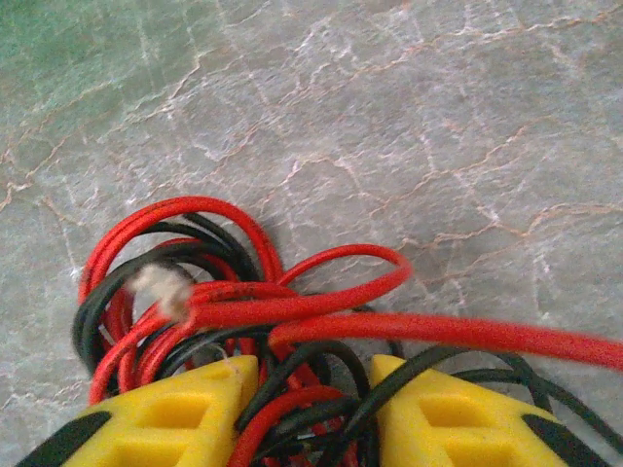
Which has the larger depth value, the point at column 449, row 143 or the point at column 153, row 399? Answer in a sentence.
Between the point at column 449, row 143 and the point at column 153, row 399, the more distant from the lens is the point at column 449, row 143.
How far does the camera sit from the point at column 159, row 117? Answer in a sentence.
The range from the camera to the point at column 159, row 117 is 0.147 m.
How far off is the point at column 288, row 319 from whoever took this picture? Answer in a sentence.
Along the camera's viewing axis, the point at column 288, row 319 is 0.069 m out.
Distance, the point at column 449, row 143 to the point at column 288, row 319? Answer in a sentence.
The segment joining the point at column 449, row 143 and the point at column 288, row 319 has a length of 0.078 m.
Looking at this photo, what's the depth of the point at column 237, row 237? Answer in a sentence.
From where the picture was taken, the point at column 237, row 237 is about 0.134 m away.
Depth to the point at column 368, row 252, please. Answer in a sentence.
The point at column 368, row 252 appears at a camera distance of 0.120 m.
Along the viewing direction, how far away is the point at column 315, row 324? Answer in a sentence.
The z-distance from the camera to the point at column 315, row 324 is 0.067 m.
